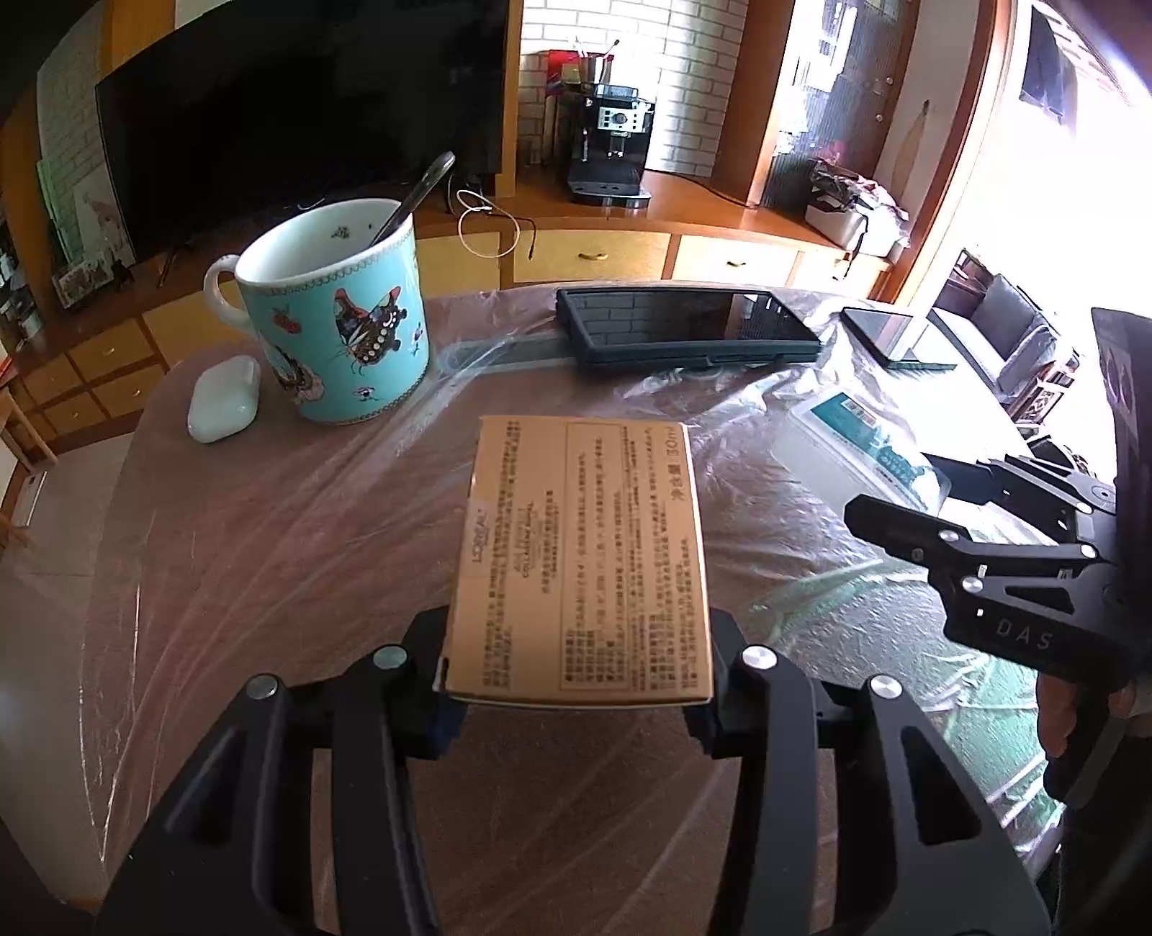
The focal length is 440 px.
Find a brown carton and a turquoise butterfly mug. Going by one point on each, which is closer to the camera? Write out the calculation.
Brown carton: at (582, 596), depth ≈ 7.2 cm
Turquoise butterfly mug: at (333, 310), depth ≈ 14.2 cm
Comparison: 7.2 < 14.2
Closer: brown carton
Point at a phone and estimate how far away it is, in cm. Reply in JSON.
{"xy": [618, 326], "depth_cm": 22.5}
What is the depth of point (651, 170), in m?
1.36
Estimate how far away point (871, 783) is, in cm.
4.3
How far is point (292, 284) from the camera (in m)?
0.13
